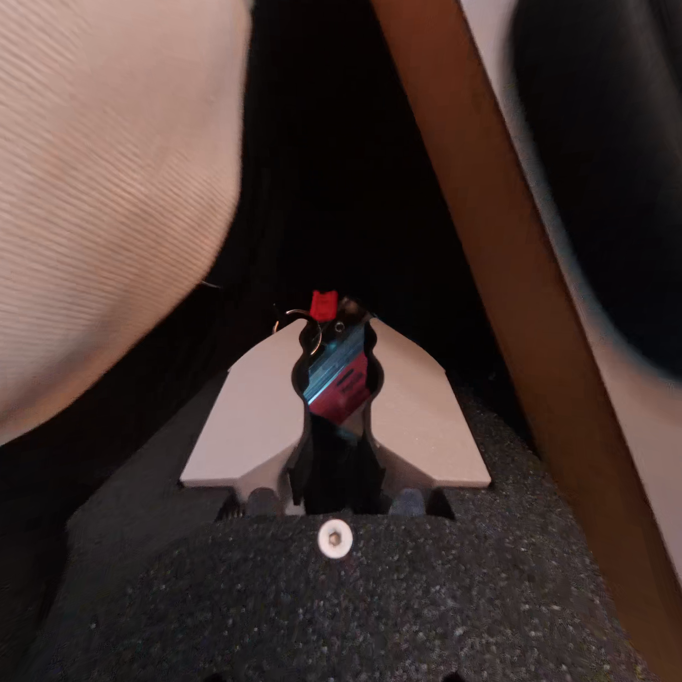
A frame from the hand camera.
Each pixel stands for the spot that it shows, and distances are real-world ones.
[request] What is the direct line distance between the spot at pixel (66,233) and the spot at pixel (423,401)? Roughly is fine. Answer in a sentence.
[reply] The spot at pixel (423,401) lies at a distance from the spot at pixel (66,233) of about 100 mm.
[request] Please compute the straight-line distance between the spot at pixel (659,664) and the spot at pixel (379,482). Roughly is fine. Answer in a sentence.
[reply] The spot at pixel (379,482) lies at a distance from the spot at pixel (659,664) of about 79 mm.
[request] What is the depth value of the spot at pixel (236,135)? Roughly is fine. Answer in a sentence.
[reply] The photo places the spot at pixel (236,135) at a depth of 91 mm.
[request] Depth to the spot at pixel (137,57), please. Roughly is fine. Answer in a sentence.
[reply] Judging by eye, the spot at pixel (137,57) is 66 mm from the camera.
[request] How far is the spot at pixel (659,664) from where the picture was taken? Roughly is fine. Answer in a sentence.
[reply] Looking through the camera, the spot at pixel (659,664) is about 69 mm away.
